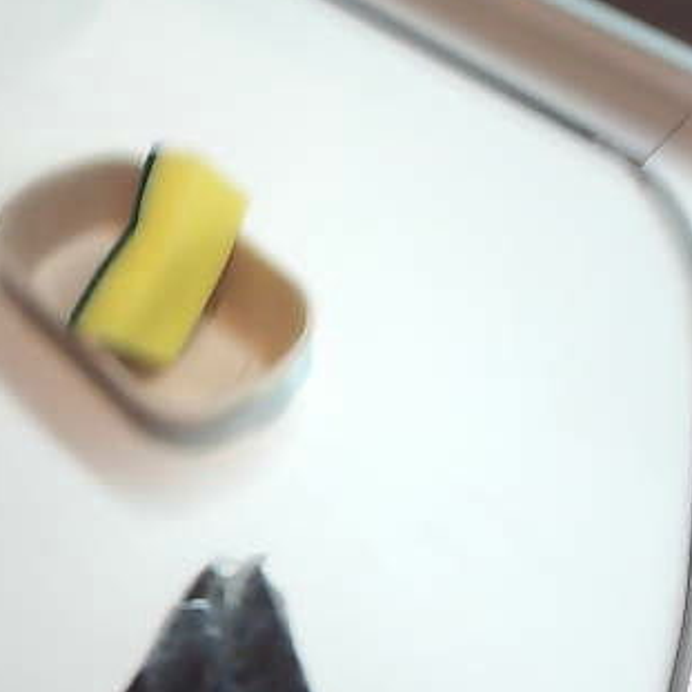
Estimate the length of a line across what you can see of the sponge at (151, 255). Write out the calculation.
Actual size ≈ 5.9 cm
Opposite edges: (116, 238), (216, 287)
Apparent size = √((216 − 116)² + (287 − 238)²) = 111 px
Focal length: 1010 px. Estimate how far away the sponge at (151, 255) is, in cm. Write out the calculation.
Distance = focal length × actual size / apparent size = 1010 × 5.9 / 111 = 53.7 cm
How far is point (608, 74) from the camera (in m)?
0.771
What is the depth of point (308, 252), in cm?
62.3
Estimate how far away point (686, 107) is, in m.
0.749
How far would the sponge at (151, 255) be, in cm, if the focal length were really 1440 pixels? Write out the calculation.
Distance = focal length × actual size / apparent size = 1440 × 5.9 / 111 = 76.5 cm
